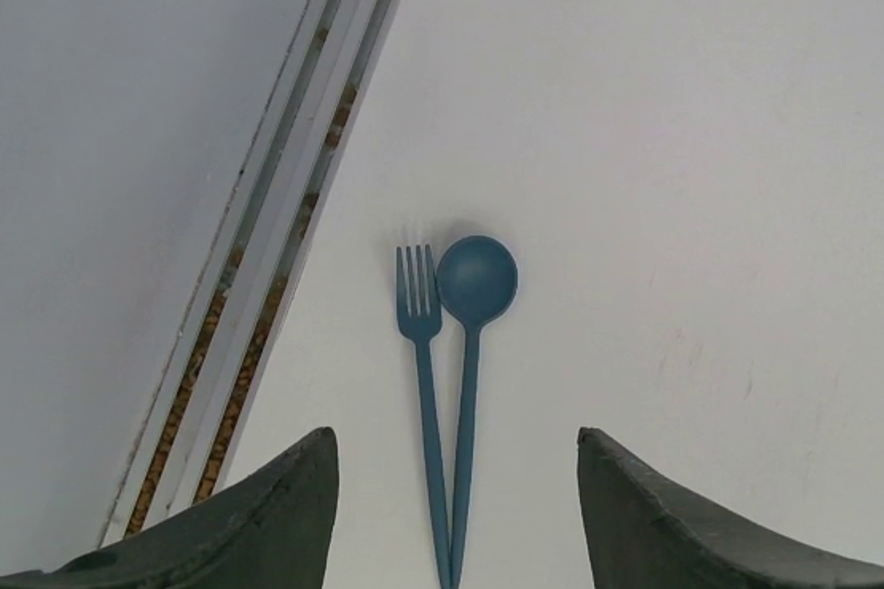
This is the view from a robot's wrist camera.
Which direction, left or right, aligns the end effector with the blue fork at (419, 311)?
left

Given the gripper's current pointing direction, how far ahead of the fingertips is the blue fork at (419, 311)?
roughly 148mm

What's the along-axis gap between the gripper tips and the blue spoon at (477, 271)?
roughly 159mm

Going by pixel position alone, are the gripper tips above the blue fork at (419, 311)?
no

